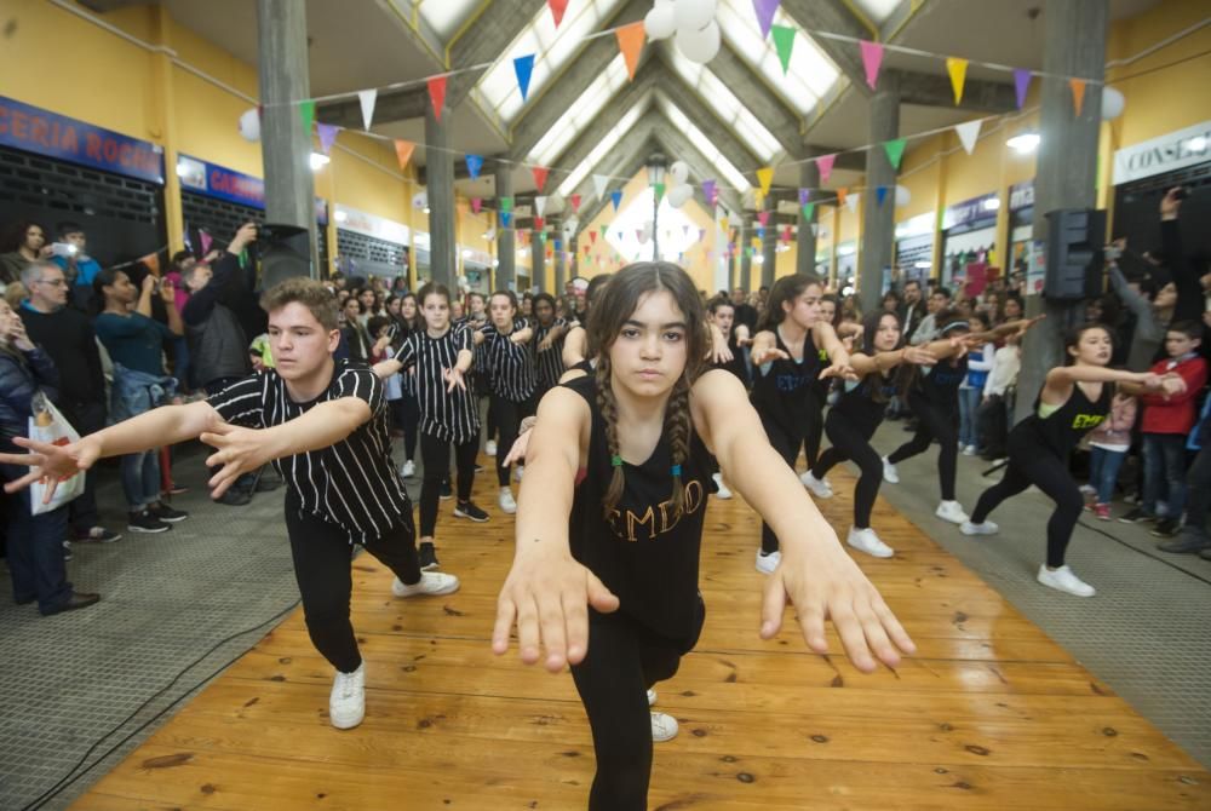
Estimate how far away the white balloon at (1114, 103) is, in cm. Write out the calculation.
Edge pixels: (1109, 85), (1109, 121)
True size ≈ 33.6 cm
Apparent size = 121 − 85 = 36 px
Focal length ≈ 630 px
Depth = focal length × true size ÷ apparent size = 630 × 33.6 ÷ 36 = 588.0 cm
